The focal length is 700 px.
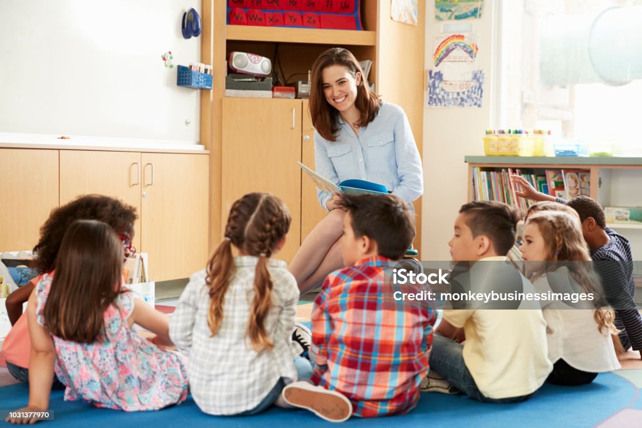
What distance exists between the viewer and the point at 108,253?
67.2 inches

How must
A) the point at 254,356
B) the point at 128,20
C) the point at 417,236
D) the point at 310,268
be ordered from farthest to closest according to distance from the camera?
the point at 417,236 > the point at 128,20 > the point at 310,268 > the point at 254,356

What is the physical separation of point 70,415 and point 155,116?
213 centimetres

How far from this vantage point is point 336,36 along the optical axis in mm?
3861

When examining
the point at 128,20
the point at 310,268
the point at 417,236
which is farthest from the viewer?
the point at 417,236

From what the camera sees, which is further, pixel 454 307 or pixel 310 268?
pixel 310 268

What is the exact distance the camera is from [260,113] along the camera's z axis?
3.77 m

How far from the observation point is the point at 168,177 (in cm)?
350

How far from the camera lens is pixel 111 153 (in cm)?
320

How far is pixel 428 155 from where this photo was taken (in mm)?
4211

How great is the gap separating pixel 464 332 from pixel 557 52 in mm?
2507

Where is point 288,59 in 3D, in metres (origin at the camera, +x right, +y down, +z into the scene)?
(-0.20, -0.94, 4.26)

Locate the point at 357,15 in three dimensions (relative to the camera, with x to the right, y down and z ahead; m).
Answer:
(0.21, -1.12, 3.95)

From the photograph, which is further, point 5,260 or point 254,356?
point 5,260

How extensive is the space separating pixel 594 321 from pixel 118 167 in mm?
2161

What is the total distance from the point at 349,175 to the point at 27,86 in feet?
4.67

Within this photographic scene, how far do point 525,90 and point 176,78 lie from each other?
6.55 ft

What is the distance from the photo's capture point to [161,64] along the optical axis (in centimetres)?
360

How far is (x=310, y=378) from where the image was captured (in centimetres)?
183

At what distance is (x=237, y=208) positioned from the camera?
172 cm

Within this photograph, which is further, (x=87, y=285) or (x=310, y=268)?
(x=310, y=268)

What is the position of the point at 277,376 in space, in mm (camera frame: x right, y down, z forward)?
(-108, 405, 1743)
